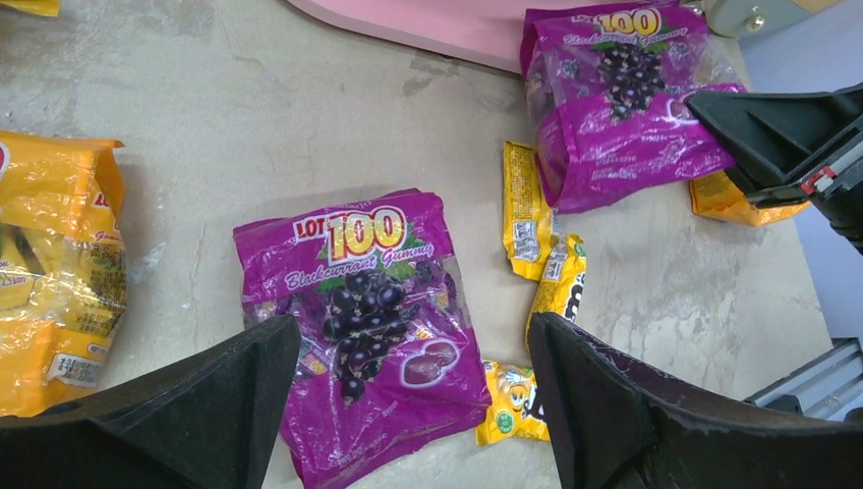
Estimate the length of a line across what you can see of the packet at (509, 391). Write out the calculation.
True span ~ 5.1 cm
Edges: (508, 365), (512, 436)
Apparent span = sqrt((512 - 508)**2 + (436 - 365)**2) = 71 px
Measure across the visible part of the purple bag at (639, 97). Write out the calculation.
True span ~ 14.7 cm
Edges: (529, 114), (739, 83)
Apparent span = sqrt((739 - 529)**2 + (114 - 83)**2) = 212 px
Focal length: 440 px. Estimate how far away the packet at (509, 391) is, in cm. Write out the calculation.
Depth = focal length * true span / apparent span = 440 * 5.1 / 71 = 31.6 cm
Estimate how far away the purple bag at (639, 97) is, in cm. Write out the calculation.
Depth = focal length * true span / apparent span = 440 * 14.7 / 212 = 30.5 cm
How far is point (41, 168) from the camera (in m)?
0.198
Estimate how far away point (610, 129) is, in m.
0.292
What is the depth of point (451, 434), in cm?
30.3
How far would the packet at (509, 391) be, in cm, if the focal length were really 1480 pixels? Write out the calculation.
Depth = focal length * true span / apparent span = 1480 * 5.1 / 71 = 106.3 cm
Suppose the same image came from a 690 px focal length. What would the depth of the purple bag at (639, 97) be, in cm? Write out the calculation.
Depth = focal length * true span / apparent span = 690 * 14.7 / 212 = 47.8 cm
